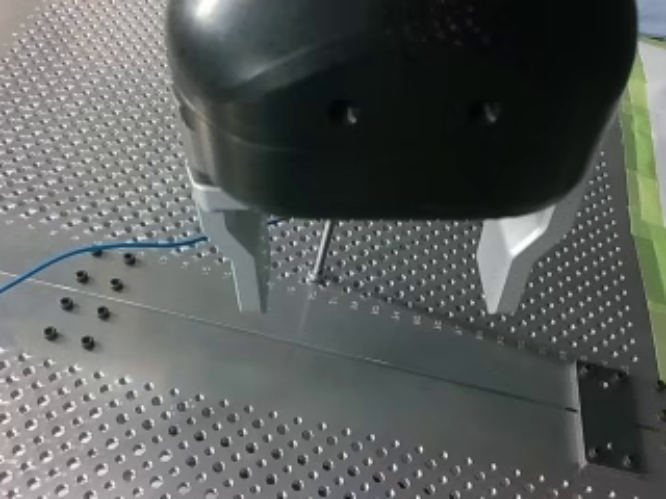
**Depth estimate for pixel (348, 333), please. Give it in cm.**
Pixel (348, 333) lies at roughly 55.9 cm from the camera.

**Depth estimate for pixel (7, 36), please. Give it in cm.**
Pixel (7, 36) lies at roughly 73.5 cm from the camera.

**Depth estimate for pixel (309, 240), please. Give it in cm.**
Pixel (309, 240) lies at roughly 62.2 cm from the camera.

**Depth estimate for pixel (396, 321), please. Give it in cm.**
Pixel (396, 321) lies at roughly 57.7 cm from the camera.

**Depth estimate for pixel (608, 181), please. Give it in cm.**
Pixel (608, 181) lies at roughly 76.2 cm from the camera.

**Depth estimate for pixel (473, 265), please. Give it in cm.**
Pixel (473, 265) lies at roughly 63.6 cm from the camera.

